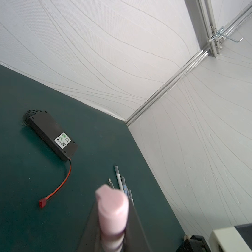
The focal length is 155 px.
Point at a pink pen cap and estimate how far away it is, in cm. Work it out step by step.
Location: (112, 219)
Endpoints: (98, 221), (127, 217)
Span in pixels = √((127 - 98)² + (221 - 217)²) = 29 px
Actual span ≈ 1.3 cm
Distance = focal length × actual span / span in pixels = 155 × 1.3 / 29 = 6.9 cm
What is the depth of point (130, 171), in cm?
62.3
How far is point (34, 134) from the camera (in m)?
0.397
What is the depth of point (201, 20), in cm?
61.8
